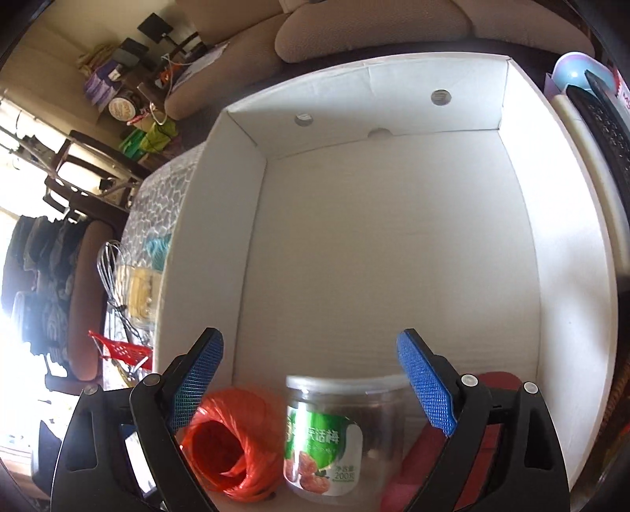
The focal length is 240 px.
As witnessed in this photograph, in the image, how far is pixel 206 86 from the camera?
0.708 metres

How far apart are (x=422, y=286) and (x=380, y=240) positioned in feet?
0.190

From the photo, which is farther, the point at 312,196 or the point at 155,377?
the point at 312,196

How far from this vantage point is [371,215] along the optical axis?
0.756 ft

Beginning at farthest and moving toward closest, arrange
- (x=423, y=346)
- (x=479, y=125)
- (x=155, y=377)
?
(x=479, y=125) > (x=423, y=346) > (x=155, y=377)

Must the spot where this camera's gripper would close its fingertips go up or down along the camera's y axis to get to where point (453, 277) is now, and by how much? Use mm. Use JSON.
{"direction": "up", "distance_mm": 23}

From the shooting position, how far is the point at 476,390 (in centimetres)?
6.1

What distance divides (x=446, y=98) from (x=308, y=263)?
8.81 inches

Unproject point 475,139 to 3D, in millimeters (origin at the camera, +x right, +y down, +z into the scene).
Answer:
(182, -135, 195)

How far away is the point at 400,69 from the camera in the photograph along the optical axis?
0.153 m

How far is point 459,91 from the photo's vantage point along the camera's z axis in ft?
0.508

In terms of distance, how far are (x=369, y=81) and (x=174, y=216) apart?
39.6cm

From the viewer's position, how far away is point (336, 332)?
21.5cm

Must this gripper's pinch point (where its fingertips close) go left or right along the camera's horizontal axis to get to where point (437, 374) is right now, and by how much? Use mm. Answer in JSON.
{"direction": "right", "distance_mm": 46}

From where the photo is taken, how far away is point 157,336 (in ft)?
0.565

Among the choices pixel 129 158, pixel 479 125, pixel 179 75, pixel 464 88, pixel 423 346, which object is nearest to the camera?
pixel 423 346

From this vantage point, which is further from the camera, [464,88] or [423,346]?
[464,88]

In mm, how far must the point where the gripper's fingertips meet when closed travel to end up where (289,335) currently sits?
112

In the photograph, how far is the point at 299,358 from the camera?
221 millimetres

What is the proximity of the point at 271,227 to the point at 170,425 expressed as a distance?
24.0 centimetres

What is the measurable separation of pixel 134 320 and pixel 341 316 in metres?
0.312

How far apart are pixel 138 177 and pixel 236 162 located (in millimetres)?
1320

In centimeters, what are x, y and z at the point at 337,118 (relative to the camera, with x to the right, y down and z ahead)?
(3.0, -15.4, 22.7)

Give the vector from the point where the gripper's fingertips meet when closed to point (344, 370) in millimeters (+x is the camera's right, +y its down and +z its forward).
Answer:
(30, 61, 72)

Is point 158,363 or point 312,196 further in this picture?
point 312,196

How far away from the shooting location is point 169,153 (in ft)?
3.997

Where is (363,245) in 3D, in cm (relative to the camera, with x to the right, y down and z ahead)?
(5.1, -1.5, 22.6)
